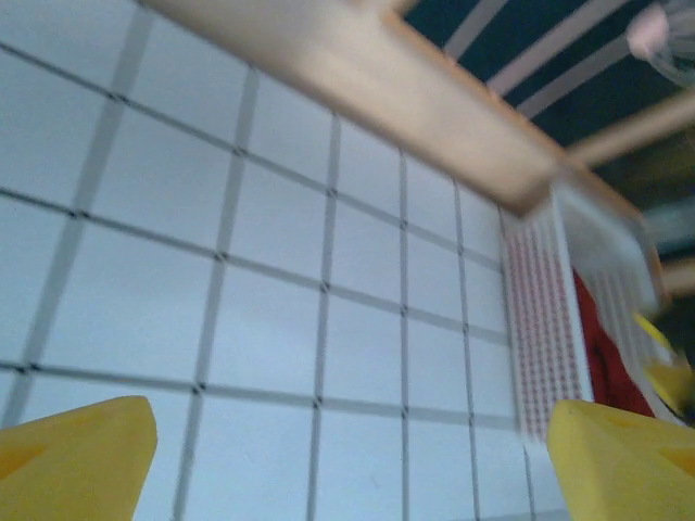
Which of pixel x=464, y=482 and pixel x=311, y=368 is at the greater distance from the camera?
I think pixel x=464, y=482.
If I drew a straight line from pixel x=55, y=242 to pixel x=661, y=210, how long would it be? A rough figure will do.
About 0.80m.
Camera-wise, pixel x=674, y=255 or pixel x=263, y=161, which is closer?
Pixel x=263, y=161 is closer to the camera.
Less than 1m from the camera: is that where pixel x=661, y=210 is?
Yes
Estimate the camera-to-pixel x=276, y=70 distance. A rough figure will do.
0.43m or so.
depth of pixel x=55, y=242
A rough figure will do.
Maybe 0.27m.
